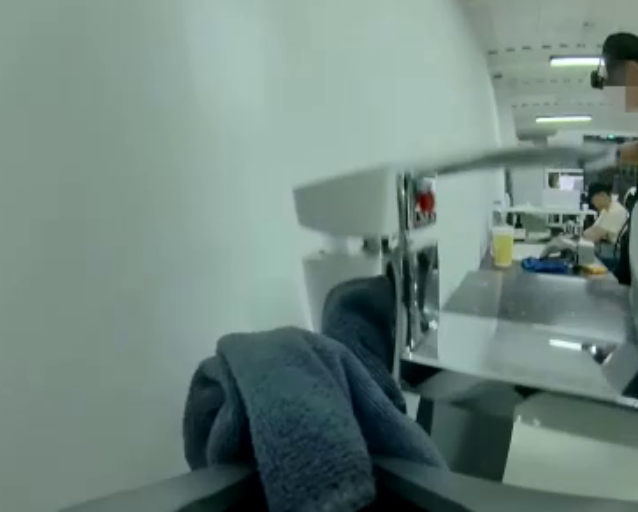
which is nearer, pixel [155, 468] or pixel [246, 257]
Pixel [155, 468]
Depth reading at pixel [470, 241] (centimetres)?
60.1 centimetres
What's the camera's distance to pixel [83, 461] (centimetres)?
5.8 centimetres
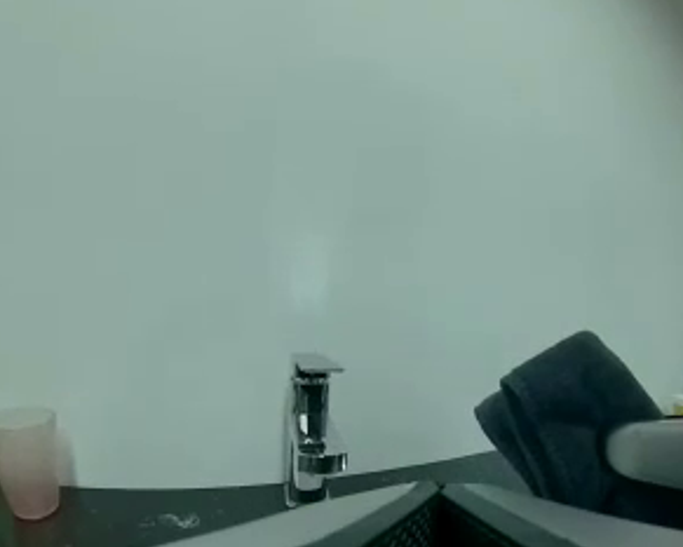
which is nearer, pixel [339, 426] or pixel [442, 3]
Pixel [339, 426]
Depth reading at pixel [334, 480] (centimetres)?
41.5 centimetres
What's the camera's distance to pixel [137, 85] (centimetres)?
39.6 centimetres
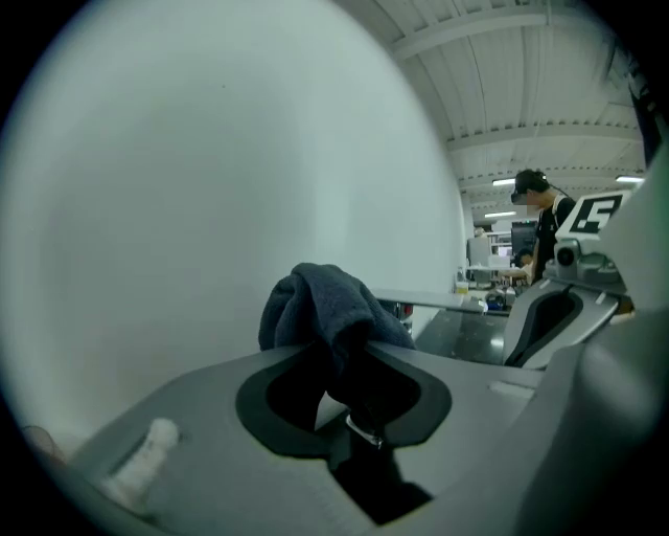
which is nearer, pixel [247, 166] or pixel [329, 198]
Pixel [247, 166]
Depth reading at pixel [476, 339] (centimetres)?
27.6 centimetres
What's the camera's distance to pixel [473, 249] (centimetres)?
277.4 centimetres
